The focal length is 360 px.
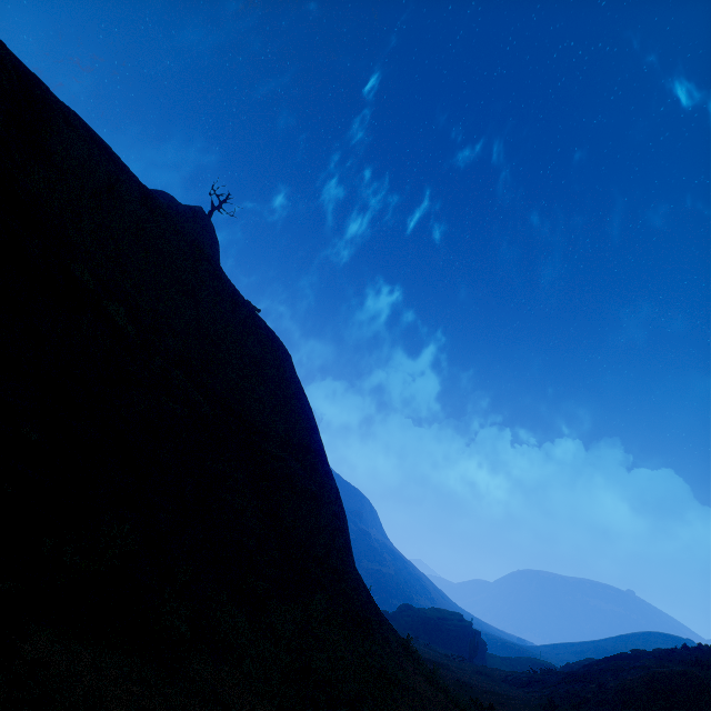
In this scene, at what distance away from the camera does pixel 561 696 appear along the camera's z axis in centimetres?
1781

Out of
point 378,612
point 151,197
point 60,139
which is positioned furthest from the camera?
point 151,197

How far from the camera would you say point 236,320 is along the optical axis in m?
17.4

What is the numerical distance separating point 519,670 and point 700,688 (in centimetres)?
5746

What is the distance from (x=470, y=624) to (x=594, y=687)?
49284mm

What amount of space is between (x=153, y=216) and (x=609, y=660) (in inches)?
1503

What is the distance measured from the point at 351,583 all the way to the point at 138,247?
1336 centimetres

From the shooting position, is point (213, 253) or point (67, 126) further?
point (213, 253)

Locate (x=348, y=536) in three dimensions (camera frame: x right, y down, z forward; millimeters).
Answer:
(-302, 7562, 14891)

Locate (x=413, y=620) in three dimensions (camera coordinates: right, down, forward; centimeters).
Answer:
(923, 4195, 5628)

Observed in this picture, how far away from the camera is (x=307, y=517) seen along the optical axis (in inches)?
489

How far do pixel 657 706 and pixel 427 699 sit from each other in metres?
10.6

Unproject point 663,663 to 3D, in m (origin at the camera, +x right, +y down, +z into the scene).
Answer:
(16.31, 16.31, 18.81)

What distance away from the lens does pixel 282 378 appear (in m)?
17.8

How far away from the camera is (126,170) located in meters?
12.1

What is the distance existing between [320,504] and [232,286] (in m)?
11.5

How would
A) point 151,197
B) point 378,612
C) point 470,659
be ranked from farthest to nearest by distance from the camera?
point 470,659
point 151,197
point 378,612

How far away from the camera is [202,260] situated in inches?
606

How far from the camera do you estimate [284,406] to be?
17.0 meters

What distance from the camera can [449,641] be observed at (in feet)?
173

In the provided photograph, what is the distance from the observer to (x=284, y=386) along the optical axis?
57.9 feet

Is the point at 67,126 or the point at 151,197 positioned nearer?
the point at 67,126

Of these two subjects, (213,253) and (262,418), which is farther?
(213,253)
